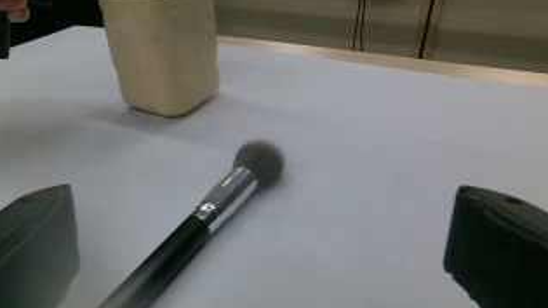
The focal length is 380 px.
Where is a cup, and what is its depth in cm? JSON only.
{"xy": [157, 16], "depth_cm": 29.9}
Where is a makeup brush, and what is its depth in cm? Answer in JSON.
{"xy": [254, 173], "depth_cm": 25.3}
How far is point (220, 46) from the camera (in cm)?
52.6
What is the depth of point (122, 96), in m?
0.376
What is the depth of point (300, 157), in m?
0.289
